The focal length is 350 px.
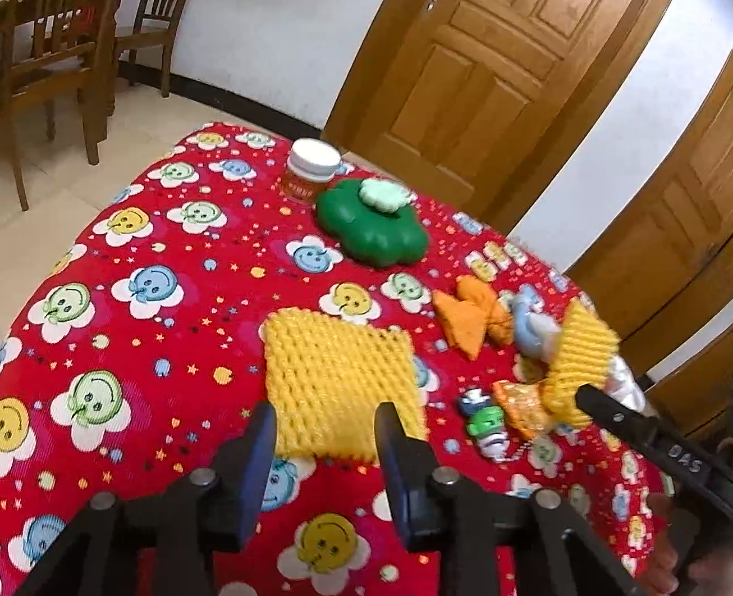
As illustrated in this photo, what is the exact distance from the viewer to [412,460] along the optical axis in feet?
0.286

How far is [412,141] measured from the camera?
1594 mm

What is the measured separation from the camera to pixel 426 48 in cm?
128.2

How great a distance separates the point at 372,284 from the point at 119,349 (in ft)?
0.552

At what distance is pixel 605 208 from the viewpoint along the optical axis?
1252 mm

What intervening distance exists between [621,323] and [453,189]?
1396mm

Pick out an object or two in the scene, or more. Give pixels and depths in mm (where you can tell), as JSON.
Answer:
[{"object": "crinkly orange foil wrapper", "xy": [521, 401], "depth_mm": 210}, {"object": "glossy green clover-shaped plastic box", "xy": [375, 227], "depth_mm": 252}, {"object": "white-lidded round jar", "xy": [313, 171], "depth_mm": 253}, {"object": "orange fabric bow", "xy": [473, 317], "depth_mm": 245}, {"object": "red smiley-flower tablecloth", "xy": [111, 345], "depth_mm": 133}, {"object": "bead chain", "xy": [484, 423]}]

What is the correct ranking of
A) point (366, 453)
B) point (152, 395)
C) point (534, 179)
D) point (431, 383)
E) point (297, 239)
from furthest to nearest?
1. point (534, 179)
2. point (297, 239)
3. point (431, 383)
4. point (366, 453)
5. point (152, 395)

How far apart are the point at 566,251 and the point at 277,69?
1607mm

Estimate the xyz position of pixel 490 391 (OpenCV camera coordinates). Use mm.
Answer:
(88, 64, 224)

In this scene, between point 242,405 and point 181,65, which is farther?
point 181,65

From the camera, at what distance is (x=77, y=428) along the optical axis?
0.102m

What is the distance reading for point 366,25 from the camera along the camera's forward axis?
44.29 inches

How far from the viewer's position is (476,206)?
5.519ft

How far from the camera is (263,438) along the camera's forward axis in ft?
0.310

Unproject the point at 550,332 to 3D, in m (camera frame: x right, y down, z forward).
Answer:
(0.152, 0.025, 0.255)

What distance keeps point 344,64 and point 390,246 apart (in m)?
1.417

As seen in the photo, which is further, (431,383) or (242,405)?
(431,383)
